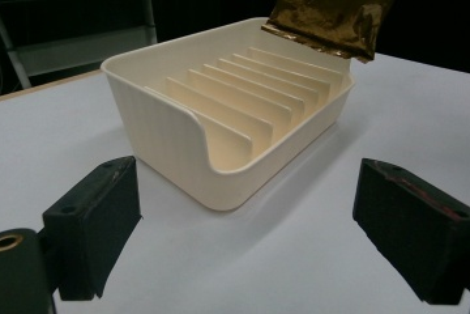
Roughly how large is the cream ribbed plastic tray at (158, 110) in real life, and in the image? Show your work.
Actual size ≈ 23.6 cm
Opposite edges: (132, 143), (352, 83)
Size in pixels = √((352 - 132)² + (143 - 83)²) = 228 px
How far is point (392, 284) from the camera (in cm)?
18.3
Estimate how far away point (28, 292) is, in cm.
4.6
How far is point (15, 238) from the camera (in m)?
0.06
